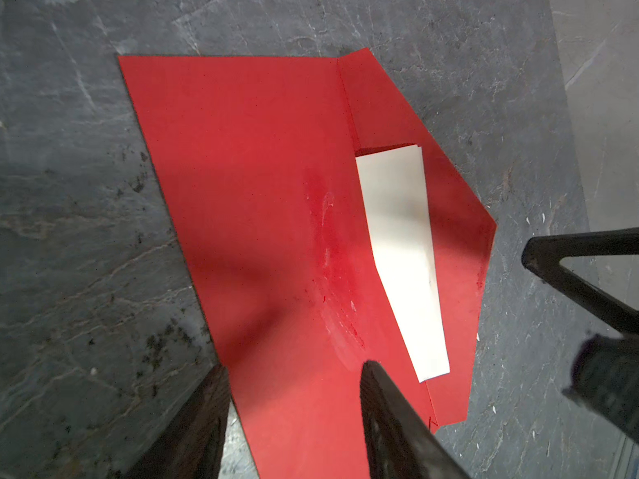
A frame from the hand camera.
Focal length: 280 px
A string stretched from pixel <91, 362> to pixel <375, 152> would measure 6.0 inches.
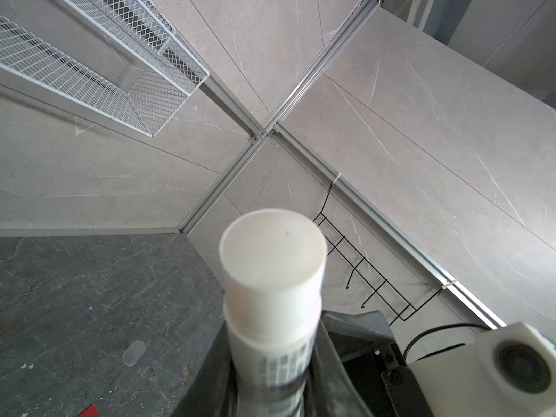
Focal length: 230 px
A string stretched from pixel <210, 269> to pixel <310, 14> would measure 30.6 inches.
